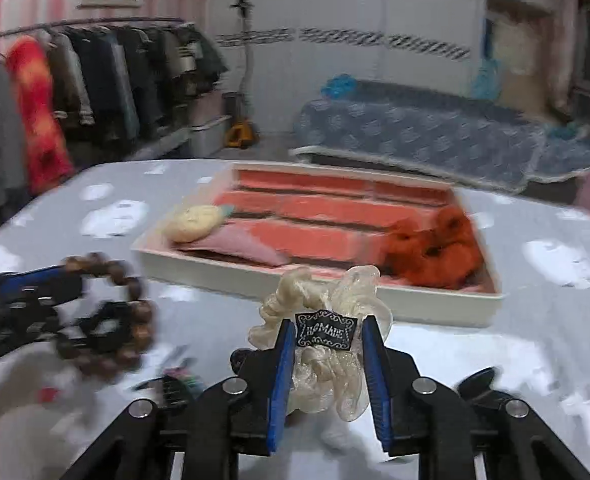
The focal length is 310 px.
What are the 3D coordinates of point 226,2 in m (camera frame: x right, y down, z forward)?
(-0.858, -2.738, 2.773)

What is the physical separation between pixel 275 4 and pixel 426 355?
146.06 inches

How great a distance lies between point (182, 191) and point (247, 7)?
2.93 m

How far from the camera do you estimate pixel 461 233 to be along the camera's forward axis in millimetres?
260

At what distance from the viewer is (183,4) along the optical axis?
241.0 cm

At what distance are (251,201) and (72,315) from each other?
269 millimetres

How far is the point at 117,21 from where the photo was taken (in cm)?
141.3

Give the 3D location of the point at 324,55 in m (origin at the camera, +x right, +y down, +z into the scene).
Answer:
(0.276, -2.017, 2.969)

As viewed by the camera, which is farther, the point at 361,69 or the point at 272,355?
the point at 361,69

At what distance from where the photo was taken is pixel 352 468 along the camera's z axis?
14.0 centimetres

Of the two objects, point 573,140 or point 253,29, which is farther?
point 253,29

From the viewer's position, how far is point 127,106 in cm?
152.9

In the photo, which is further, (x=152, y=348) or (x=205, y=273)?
(x=205, y=273)

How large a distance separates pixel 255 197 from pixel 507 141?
147.0 cm

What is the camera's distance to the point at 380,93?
2.75m

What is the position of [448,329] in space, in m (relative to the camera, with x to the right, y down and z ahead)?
(0.124, 0.073, 0.223)

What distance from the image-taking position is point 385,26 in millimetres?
2644

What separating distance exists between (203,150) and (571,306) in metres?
2.97

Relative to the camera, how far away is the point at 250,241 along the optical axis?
1.016 feet

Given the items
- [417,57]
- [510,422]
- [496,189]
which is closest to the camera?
[510,422]

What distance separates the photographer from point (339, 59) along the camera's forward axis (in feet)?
9.72

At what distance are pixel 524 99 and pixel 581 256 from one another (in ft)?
11.55

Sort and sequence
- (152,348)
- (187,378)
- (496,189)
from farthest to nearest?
(496,189)
(152,348)
(187,378)
